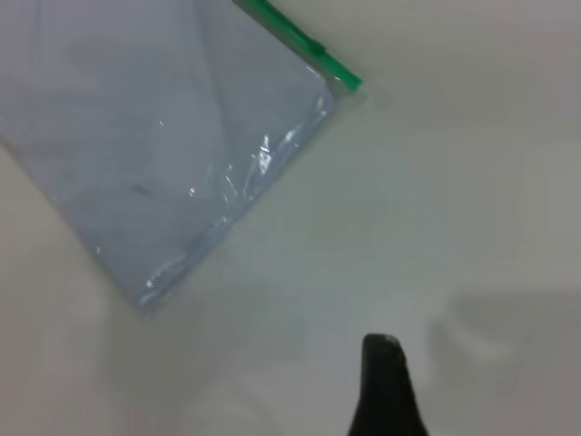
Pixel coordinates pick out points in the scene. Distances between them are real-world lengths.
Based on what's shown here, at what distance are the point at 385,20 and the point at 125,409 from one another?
1.125ft

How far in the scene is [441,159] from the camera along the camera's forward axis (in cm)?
38.2

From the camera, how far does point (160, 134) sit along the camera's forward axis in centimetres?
43.7

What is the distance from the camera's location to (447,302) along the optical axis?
0.364 meters

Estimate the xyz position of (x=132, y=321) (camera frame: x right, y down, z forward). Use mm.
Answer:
(-116, 75, 418)

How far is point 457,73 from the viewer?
0.389 metres

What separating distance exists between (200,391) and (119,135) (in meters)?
0.210

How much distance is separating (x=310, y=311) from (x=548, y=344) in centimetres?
15.2

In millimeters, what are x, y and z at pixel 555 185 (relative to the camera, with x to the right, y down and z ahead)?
(175, -24, 362)

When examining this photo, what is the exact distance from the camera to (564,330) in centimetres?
34.5

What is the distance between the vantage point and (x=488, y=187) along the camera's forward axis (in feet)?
1.217

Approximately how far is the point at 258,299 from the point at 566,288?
202 mm

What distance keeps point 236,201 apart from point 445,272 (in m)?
0.157

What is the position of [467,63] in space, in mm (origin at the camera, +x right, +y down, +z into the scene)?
(127, -111, 389)

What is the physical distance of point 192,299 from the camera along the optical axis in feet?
1.339

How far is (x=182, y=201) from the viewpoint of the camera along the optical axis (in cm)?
42.3

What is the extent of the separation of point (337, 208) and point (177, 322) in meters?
0.144

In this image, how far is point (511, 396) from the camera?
346 millimetres

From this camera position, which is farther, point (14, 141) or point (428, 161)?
point (14, 141)

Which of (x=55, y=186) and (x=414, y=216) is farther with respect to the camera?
(x=55, y=186)
